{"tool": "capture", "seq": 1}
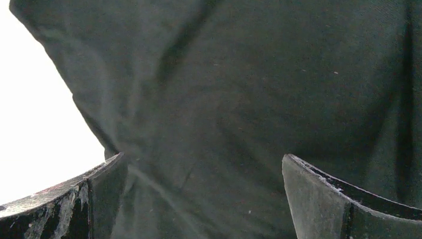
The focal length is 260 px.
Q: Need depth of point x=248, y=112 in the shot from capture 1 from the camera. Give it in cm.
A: About 18.1 cm.
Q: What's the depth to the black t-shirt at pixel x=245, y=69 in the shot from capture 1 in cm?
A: 18.1 cm from the camera.
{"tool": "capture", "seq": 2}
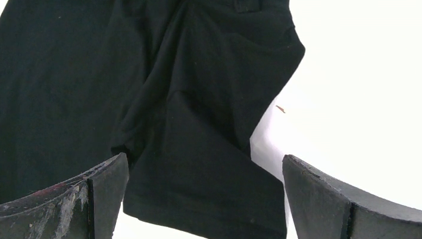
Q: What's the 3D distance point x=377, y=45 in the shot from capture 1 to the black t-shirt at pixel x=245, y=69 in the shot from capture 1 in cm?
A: Close to 7.9 cm.
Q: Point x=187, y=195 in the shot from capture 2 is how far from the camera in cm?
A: Point x=187, y=195 in the shot from capture 2 sits about 26.9 cm away.
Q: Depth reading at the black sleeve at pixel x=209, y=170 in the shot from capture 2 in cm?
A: It's 26.5 cm away.
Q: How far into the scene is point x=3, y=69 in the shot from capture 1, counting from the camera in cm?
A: 33.1 cm from the camera.
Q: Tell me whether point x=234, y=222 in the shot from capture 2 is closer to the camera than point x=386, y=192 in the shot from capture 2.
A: No.
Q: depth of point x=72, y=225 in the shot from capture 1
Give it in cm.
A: That's 8.6 cm.
